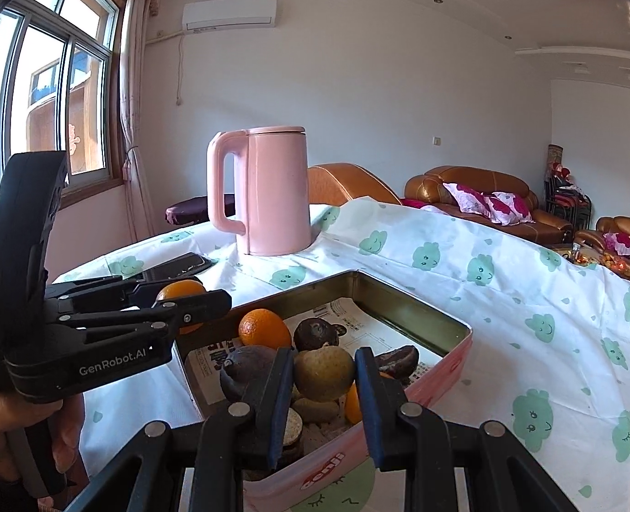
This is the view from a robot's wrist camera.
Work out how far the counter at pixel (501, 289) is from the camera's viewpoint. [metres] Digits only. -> 0.339
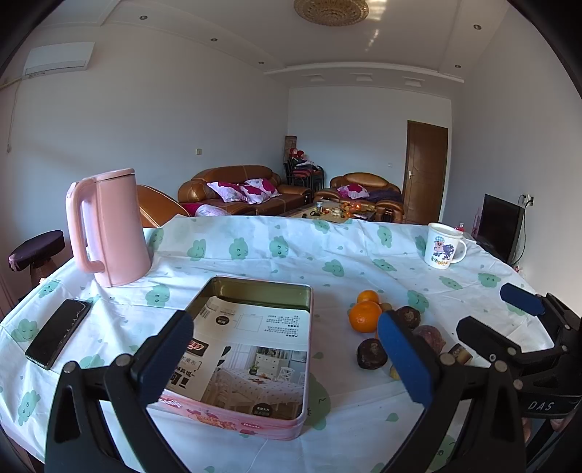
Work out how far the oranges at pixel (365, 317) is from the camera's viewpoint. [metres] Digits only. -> 0.270
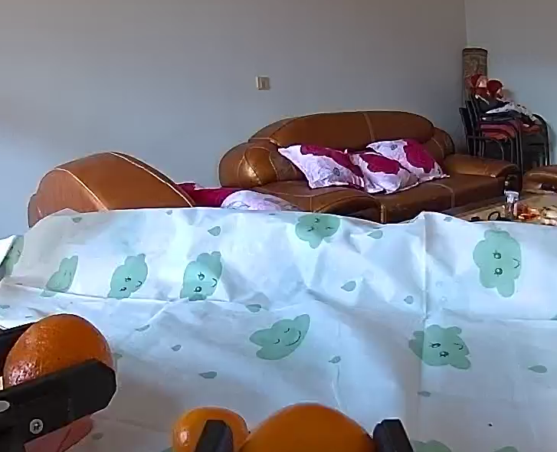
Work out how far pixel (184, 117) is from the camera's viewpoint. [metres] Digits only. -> 2.804
